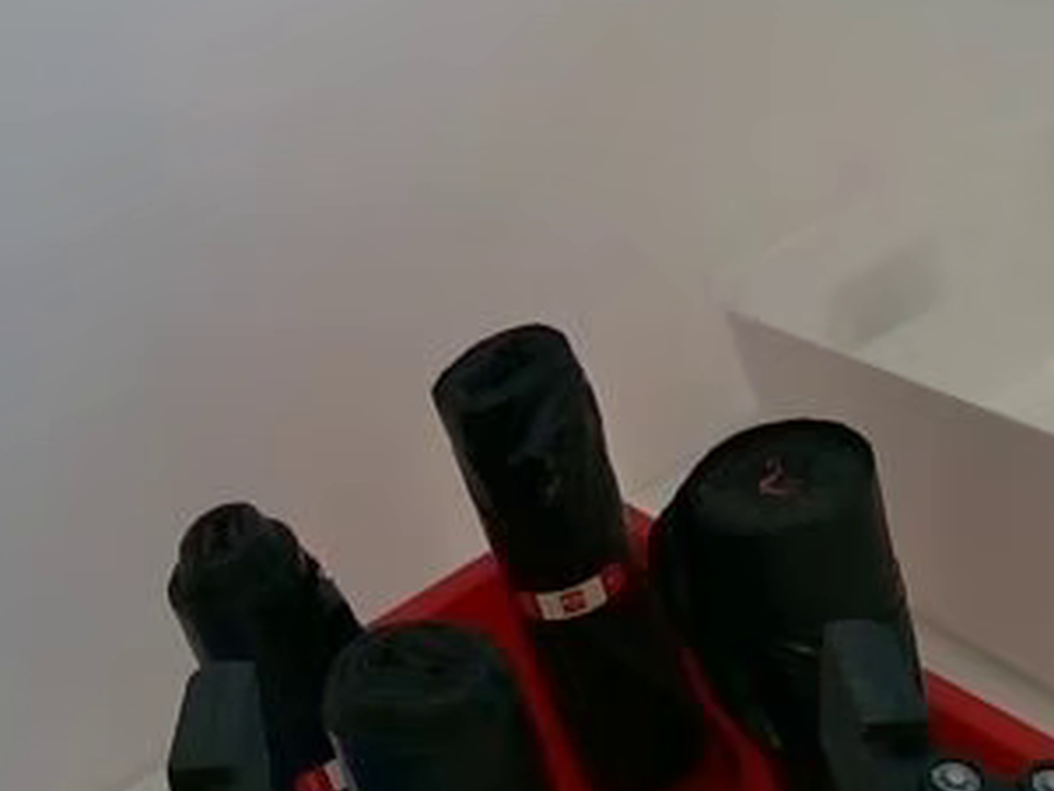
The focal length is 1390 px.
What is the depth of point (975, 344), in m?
0.601
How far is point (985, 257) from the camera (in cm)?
59.5
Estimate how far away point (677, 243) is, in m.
0.623
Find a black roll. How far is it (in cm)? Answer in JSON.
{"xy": [516, 404], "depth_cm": 39.1}
